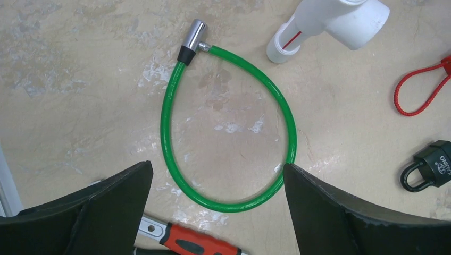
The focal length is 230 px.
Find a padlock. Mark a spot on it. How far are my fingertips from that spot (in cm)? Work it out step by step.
Where the fingertips would meet: pixel (216, 167), depth ≈ 14.8 cm
Padlock: pixel (432, 167), depth ≈ 32.9 cm
Forward = object depth - fingertip depth = 32.9 - 14.8 = 18.1 cm
Right of the fingertips ≈ 30.4 cm
Down from the fingertips ≈ 3.1 cm
Distance = √(forward² + right² + down²) = √(18.1² + 30.4² + 3.1²) = 35.5 cm
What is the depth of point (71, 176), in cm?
29.6
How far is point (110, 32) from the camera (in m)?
0.30
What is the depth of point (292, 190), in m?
0.13
